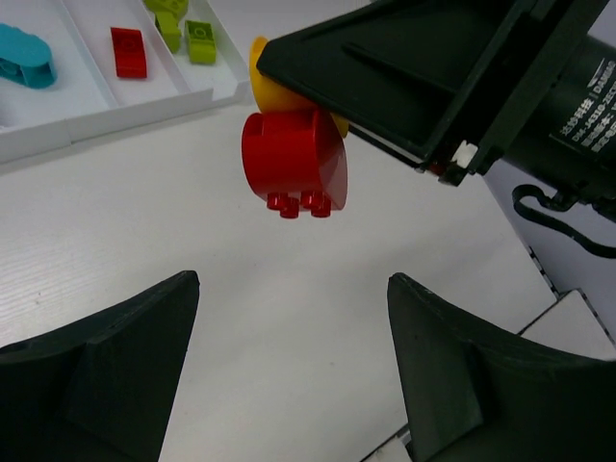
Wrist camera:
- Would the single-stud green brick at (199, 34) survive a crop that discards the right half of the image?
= yes
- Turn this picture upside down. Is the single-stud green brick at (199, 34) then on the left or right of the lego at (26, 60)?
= left
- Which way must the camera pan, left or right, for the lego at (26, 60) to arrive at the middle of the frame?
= left
